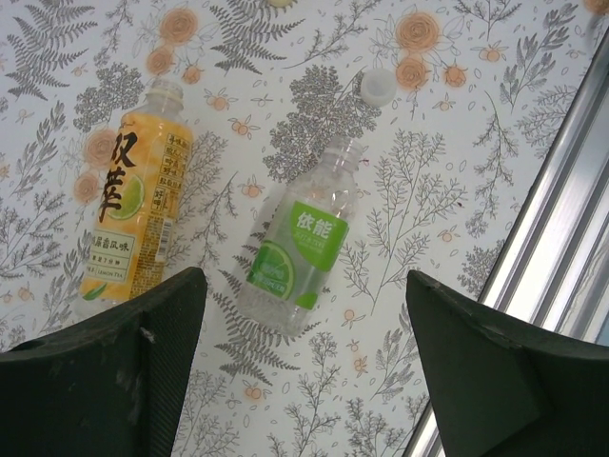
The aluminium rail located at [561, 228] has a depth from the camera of 0.309 m.
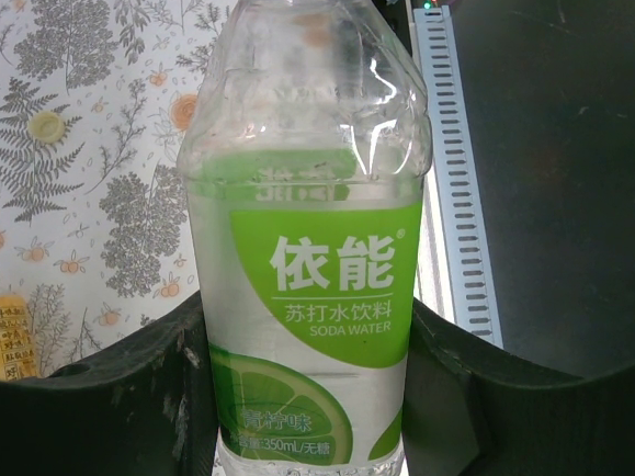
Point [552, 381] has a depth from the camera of 0.071 m.
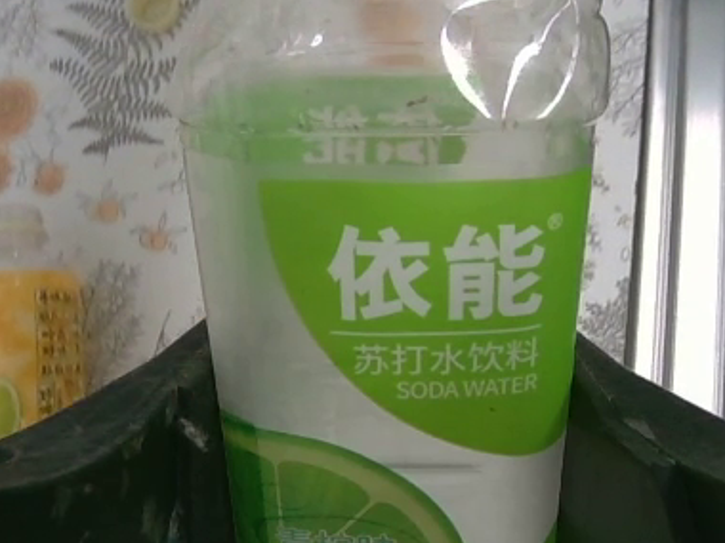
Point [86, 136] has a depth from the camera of 0.441 m.
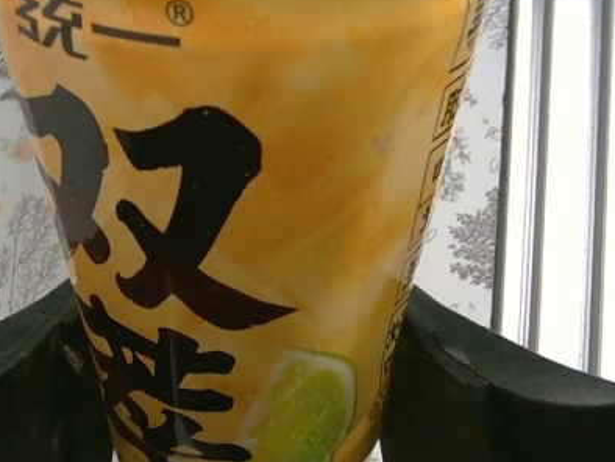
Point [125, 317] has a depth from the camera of 0.079 m.
